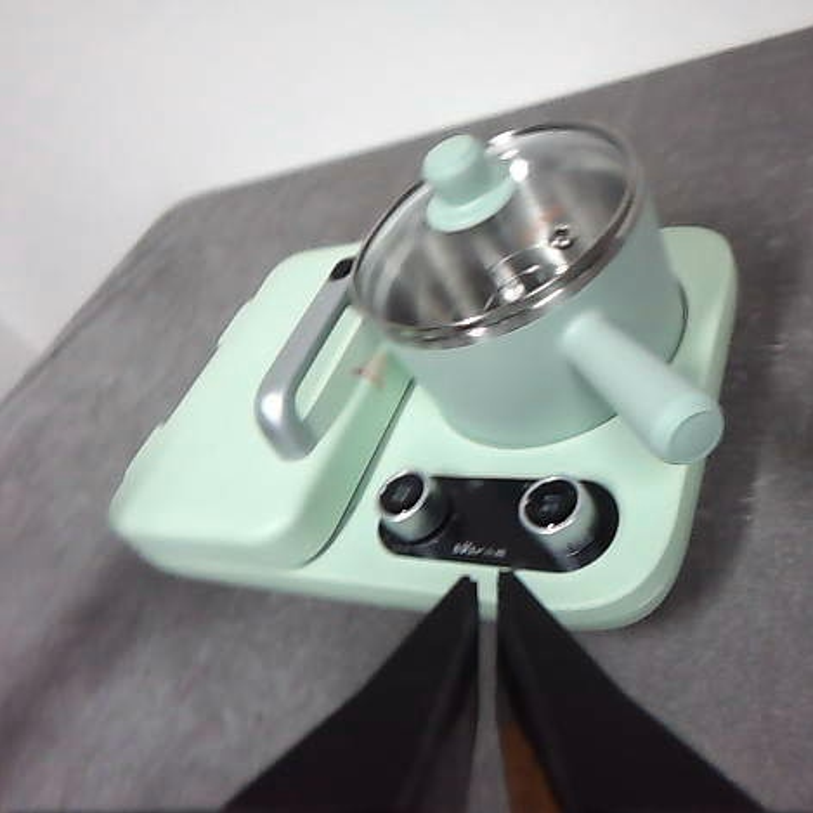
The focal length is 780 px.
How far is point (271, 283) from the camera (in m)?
0.589
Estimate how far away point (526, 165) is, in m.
0.414
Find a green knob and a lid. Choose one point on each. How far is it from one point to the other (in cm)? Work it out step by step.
Green knob: pixel (472, 182), depth ≈ 36.7 cm
Lid: pixel (510, 224), depth ≈ 37.4 cm
Offset in the image plane ≈ 2.5 cm
Depth offset = 37.4 - 36.7 = 0.7 cm
Total distance = √(offset in the image plane² + depth offset²) = √(2.5² + 0.7²) = 2.6 cm
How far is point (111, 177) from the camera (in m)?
1.085
